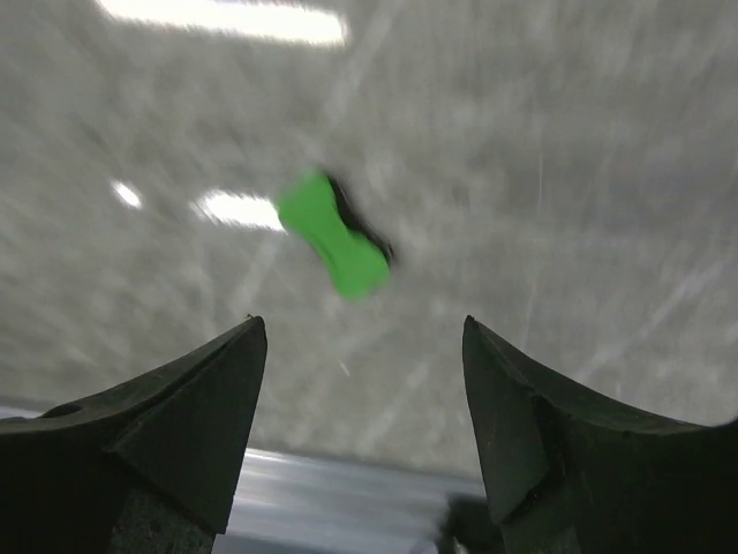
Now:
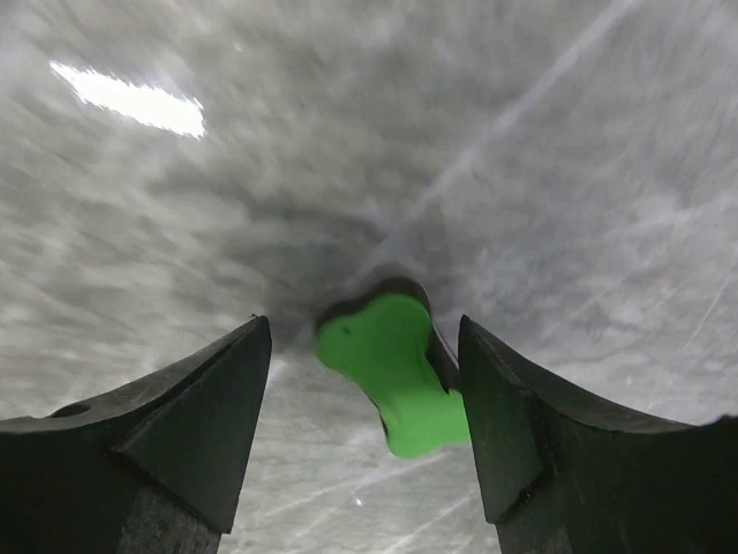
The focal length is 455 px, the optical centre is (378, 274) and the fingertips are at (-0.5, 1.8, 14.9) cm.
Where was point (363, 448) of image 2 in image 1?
[337, 316]
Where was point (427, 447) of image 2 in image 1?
[359, 288]
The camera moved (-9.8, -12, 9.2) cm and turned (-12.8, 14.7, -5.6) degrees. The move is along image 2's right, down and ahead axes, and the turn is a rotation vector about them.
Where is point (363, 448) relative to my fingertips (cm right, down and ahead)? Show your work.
Same point in image 1: (337, 316)
Lens distortion: small
With the camera's turn undone = (337, 316) rotated by (12.8, -14.7, 5.6) degrees = (214, 202)
Disparity in y = 202 - 448 = -246 px
Pixels from centre = 202 - 274 = -72 px
Depth = (focal length × move down - pixels from centre × move ahead) / disparity = (455 × (-12) - (-72) × 9.2) / (-246) = (-5460 - (-662.4)) / (-246) = -4797.6 / (-246) = 19.5 cm
Right of the camera = (x - centre x) × depth / focal length = (363 - 378) × 19.5 / 455 = -0.6 cm
Down from the camera = (y - centre y) × depth / focal length = (448 - 274) × 19.5 / 455 = 7.5 cm
From the fingertips = (right, down, depth) - fingertips = (-0.6, 7.5, 19.5) - (-0.5, 1.8, 14.9) = (-0.1, 5.7, 4.6) cm
Between the fingers? no
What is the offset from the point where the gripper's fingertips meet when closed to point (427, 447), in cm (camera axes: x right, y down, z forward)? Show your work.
Same point in image 1: (359, 288)
Lens distortion: small
With the camera's turn undone = (359, 288) rotated by (12.8, -14.7, 5.6) degrees = (240, 175)
Disparity in y = 175 - 447 = -272 px
Pixels from centre = 175 - 274 = -99 px
Depth = (focal length × move down - pixels from centre × move ahead) / disparity = (455 × (-12) - (-99) × 9.2) / (-272) = (-5460 - (-910.8)) / (-272) = -4549.2 / (-272) = 16.7 cm
Right of the camera = (x - centre x) × depth / focal length = (427 - 378) × 16.7 / 455 = 1.8 cm
Down from the camera = (y - centre y) × depth / focal length = (447 - 274) × 16.7 / 455 = 6.3 cm
From the fingertips = (right, down, depth) - fingertips = (1.8, 6.3, 16.7) - (-0.5, 1.8, 14.9) = (2.3, 4.5, 1.8) cm
Between the fingers? no
